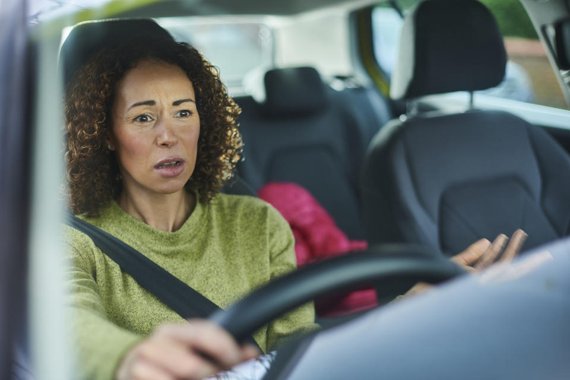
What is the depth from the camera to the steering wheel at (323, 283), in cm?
60.7
